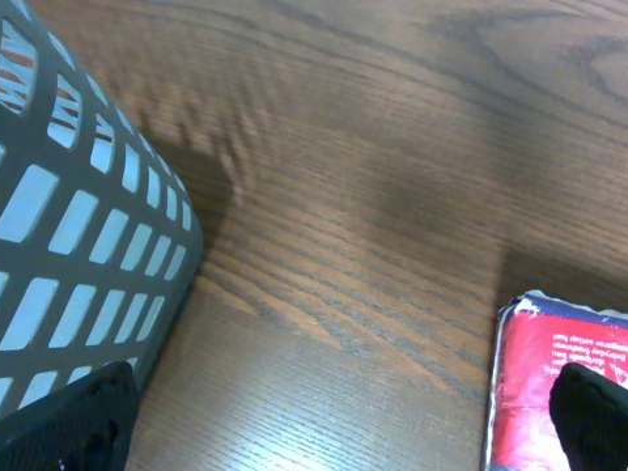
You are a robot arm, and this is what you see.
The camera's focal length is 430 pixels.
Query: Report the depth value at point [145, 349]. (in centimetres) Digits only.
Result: 25.7
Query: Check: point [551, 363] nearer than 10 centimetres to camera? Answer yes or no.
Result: no
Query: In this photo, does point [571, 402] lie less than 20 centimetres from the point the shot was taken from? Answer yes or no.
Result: yes
